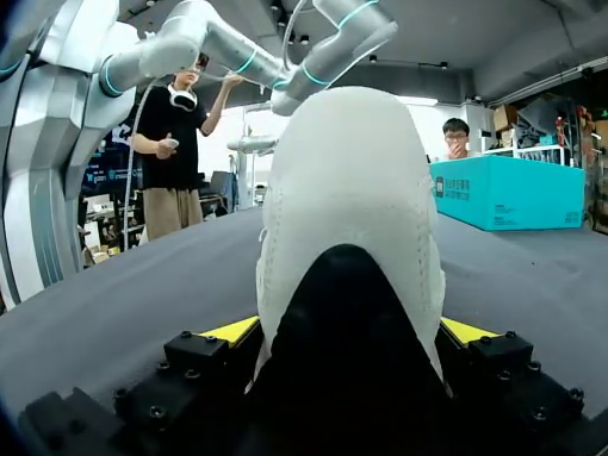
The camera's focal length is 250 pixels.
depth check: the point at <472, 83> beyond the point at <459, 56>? Yep.
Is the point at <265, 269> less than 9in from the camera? Yep.
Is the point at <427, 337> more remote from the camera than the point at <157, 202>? Nope.
